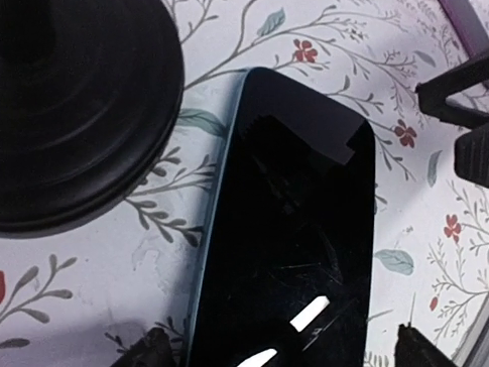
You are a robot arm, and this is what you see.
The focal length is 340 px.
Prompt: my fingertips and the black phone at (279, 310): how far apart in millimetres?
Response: It measures 21 mm.

